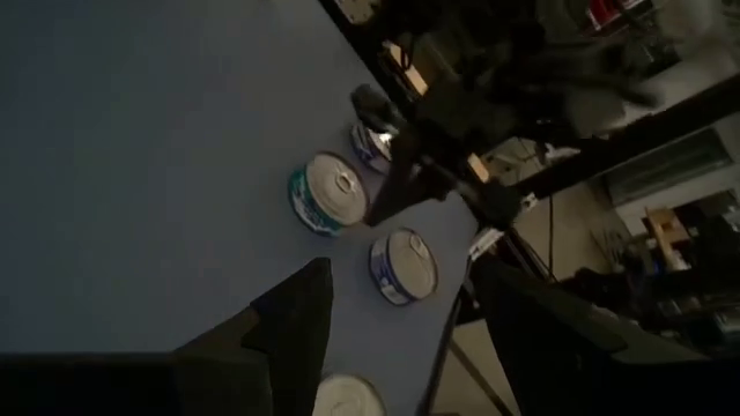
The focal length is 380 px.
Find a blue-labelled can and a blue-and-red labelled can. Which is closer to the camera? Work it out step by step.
Blue-labelled can: at (371, 143), depth ≈ 48.3 cm
Blue-and-red labelled can: at (401, 259), depth ≈ 41.5 cm
Comparison: 41.5 < 48.3
Closer to the camera: blue-and-red labelled can
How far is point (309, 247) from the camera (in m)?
0.370
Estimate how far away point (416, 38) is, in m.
0.598
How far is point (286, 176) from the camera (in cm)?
38.9
